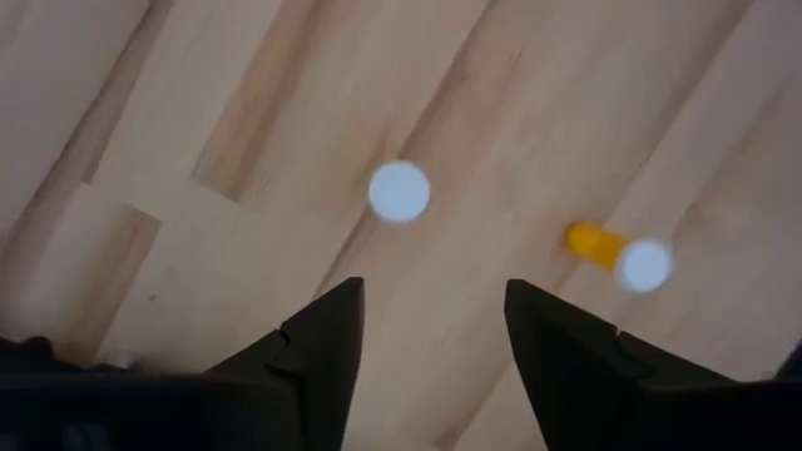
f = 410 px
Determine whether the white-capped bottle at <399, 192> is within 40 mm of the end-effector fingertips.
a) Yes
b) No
b
